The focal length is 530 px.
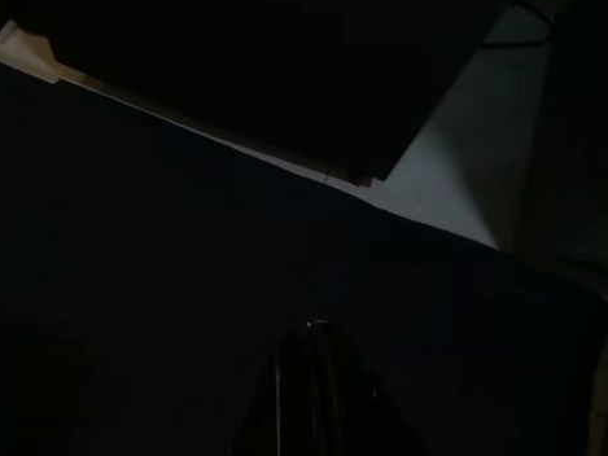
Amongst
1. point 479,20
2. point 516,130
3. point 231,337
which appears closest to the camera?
point 479,20

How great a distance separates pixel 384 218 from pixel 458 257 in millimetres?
129

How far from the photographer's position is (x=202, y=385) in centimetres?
66.2

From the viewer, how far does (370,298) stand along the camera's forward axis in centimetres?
77.3

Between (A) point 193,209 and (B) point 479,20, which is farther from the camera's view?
(A) point 193,209

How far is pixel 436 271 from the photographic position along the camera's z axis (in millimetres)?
812

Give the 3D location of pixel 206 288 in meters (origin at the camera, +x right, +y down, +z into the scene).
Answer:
(-0.136, 0.084, 0.722)

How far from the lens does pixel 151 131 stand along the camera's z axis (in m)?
0.800

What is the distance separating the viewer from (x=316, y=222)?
0.800 meters

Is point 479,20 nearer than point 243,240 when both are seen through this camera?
Yes

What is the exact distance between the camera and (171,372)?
65.9 cm

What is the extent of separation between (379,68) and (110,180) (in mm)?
421

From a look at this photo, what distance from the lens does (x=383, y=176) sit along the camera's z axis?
79.5 cm

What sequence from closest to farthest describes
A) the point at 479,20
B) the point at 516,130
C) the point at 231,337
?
the point at 479,20 → the point at 231,337 → the point at 516,130

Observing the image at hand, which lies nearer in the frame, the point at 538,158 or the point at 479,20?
the point at 479,20

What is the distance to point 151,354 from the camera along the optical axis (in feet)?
2.171

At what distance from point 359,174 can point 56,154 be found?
456 millimetres

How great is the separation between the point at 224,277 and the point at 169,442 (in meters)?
0.227

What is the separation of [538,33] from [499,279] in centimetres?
55.0

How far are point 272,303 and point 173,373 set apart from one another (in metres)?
0.166

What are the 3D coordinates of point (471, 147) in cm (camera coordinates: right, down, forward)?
(29.2, -14.2, 94.3)

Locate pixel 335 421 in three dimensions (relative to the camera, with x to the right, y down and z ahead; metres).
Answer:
(0.005, 0.029, 0.077)

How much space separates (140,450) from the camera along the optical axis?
0.617 meters
